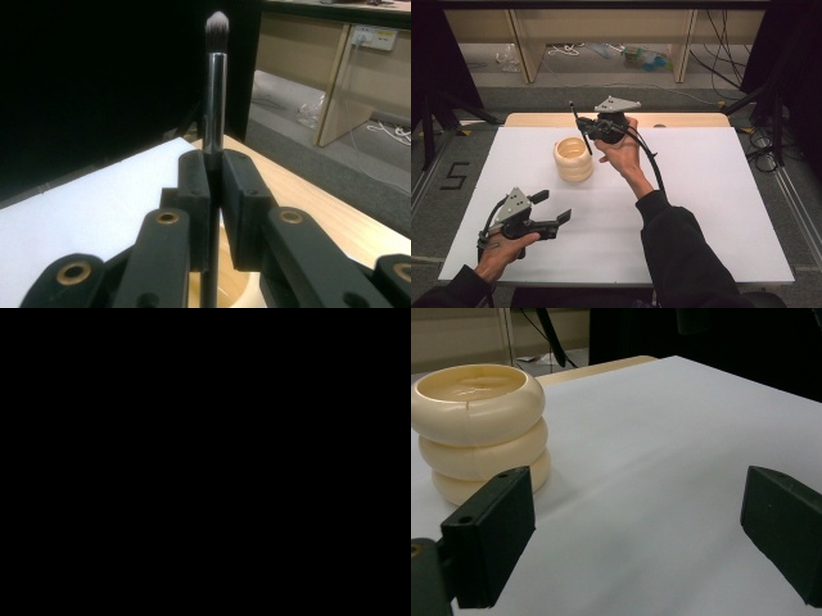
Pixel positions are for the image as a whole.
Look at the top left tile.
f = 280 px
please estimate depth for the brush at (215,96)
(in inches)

about 3.2 inches

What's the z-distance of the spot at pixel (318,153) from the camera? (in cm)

about 172.3 centimetres

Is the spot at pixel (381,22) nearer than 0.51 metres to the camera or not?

no

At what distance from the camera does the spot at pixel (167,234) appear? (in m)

about 0.062 metres

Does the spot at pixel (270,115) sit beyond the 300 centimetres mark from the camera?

no

